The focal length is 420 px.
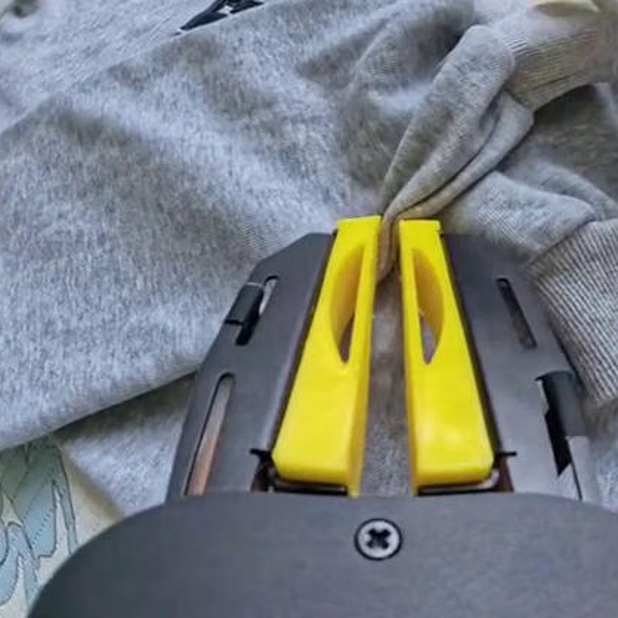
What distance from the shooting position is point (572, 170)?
0.502ft

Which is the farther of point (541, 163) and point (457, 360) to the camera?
point (541, 163)

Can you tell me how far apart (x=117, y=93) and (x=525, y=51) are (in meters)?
0.222

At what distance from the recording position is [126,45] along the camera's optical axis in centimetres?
24.7

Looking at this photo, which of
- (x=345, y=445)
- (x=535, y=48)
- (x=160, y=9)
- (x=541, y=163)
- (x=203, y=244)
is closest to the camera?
(x=345, y=445)

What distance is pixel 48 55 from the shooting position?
272mm

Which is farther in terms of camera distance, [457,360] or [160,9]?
[160,9]

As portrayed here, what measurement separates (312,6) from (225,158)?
102mm

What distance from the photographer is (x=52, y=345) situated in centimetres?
20.4

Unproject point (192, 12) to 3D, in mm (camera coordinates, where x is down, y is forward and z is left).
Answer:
(-199, 239, 91)

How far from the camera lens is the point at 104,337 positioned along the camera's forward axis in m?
0.201

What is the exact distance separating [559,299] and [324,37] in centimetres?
17.5

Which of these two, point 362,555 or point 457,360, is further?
point 457,360

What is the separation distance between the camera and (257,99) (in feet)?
0.642

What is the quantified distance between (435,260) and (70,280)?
0.196 metres

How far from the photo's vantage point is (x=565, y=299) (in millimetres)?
137

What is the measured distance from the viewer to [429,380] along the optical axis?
3.05 inches

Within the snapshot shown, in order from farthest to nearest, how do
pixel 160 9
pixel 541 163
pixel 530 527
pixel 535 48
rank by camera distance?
pixel 160 9 > pixel 541 163 > pixel 535 48 > pixel 530 527

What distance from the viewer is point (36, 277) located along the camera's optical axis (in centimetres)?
21.3

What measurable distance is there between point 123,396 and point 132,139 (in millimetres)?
131

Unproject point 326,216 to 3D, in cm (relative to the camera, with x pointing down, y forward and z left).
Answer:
(-4.0, 17.9, -0.7)

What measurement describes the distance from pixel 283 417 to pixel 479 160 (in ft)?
0.407

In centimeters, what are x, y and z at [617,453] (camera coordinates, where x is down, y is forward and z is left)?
(6.6, 13.6, -12.0)
